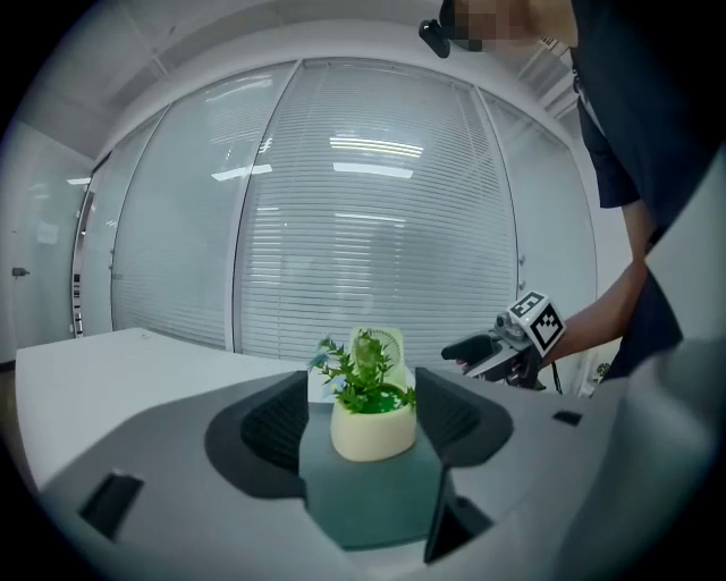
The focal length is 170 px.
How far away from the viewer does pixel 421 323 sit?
0.517 m

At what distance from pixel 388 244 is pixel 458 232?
0.790 ft

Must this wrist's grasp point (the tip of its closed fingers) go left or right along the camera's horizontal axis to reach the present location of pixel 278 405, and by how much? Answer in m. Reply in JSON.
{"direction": "left", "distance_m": 0.043}

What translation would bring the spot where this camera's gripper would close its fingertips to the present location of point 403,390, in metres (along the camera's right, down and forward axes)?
(0.051, 0.091, 0.115)

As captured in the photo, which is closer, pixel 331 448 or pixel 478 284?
pixel 331 448

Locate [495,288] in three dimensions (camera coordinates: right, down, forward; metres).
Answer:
(0.458, -0.011, 0.504)

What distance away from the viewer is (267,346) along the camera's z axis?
538 mm

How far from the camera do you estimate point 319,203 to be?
0.509 m

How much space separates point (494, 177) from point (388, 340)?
28.22 inches

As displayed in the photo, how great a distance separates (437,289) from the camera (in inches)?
20.14

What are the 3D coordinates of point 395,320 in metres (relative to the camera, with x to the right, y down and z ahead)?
(0.101, 0.088, 0.517)

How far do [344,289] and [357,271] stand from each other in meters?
0.071

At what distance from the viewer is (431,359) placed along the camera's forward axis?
0.516 meters

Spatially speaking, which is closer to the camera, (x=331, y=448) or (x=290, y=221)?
(x=331, y=448)

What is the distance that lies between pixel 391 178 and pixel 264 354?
0.744m

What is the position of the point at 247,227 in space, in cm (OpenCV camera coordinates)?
(-39.9, -22.5, 50.7)

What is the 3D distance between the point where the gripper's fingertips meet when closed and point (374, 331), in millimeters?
306

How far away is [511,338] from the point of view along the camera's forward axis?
0.670 feet

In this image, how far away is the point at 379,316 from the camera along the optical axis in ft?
1.708

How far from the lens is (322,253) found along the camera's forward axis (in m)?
0.521

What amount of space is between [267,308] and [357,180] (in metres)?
0.520

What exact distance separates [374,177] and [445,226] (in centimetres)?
27.9

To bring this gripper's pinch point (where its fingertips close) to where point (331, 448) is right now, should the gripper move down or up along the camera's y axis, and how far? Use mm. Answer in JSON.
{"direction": "down", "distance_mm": 182}

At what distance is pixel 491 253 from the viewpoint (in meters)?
0.498
